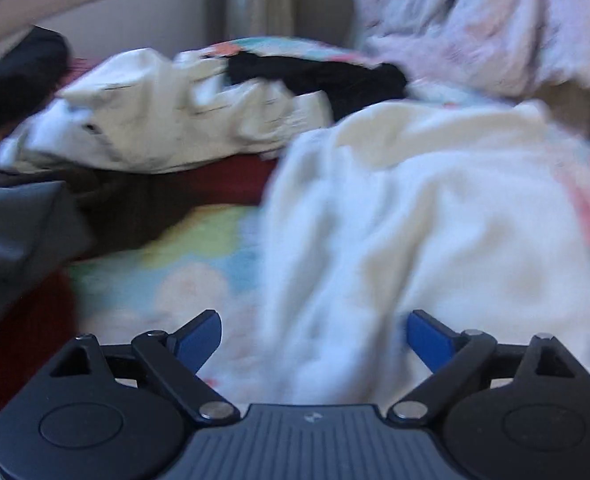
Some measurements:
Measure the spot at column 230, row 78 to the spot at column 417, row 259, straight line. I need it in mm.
Looks like 303 mm.

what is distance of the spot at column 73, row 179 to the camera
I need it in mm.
I'd estimate 230 mm.

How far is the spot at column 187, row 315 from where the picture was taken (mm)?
Roughly 222 mm.

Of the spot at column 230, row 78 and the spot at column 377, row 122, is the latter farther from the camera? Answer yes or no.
No.

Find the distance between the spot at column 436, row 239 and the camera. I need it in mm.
Its depth is about 167 mm.

